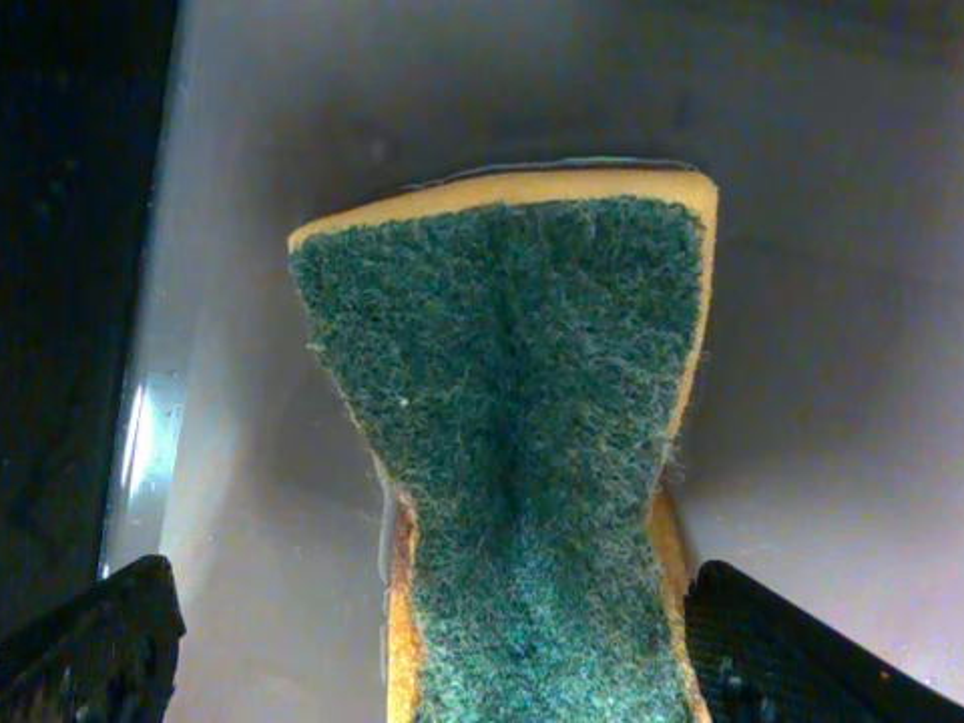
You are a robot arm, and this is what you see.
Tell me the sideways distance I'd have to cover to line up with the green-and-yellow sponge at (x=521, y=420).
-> 13 mm right
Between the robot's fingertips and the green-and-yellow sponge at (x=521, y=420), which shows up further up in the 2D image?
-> the green-and-yellow sponge at (x=521, y=420)
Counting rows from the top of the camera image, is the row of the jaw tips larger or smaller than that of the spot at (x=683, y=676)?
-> smaller
